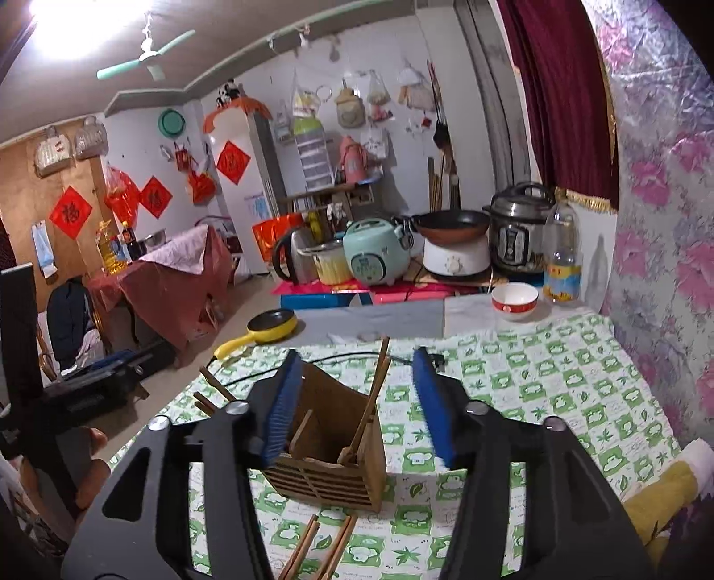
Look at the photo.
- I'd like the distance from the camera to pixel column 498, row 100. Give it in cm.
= 154.0
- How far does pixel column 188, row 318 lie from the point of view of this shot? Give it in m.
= 1.594
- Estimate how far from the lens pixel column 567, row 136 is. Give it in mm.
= 551
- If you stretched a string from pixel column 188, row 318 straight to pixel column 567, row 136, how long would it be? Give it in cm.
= 215.6
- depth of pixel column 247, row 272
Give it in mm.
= 2788
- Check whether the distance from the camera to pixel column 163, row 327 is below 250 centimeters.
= yep
